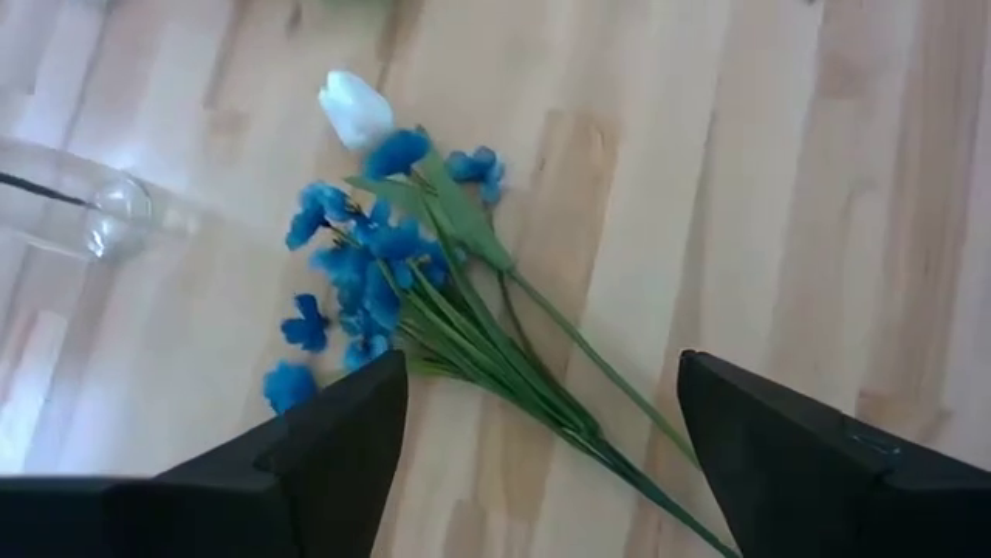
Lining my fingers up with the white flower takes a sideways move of 86 mm left.
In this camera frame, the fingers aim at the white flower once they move up.
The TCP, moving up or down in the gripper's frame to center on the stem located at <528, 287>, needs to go 37 mm down.
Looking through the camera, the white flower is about 262 mm away.
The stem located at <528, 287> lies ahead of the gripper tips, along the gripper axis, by 151 mm.
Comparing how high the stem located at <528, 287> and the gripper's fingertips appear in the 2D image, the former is higher.
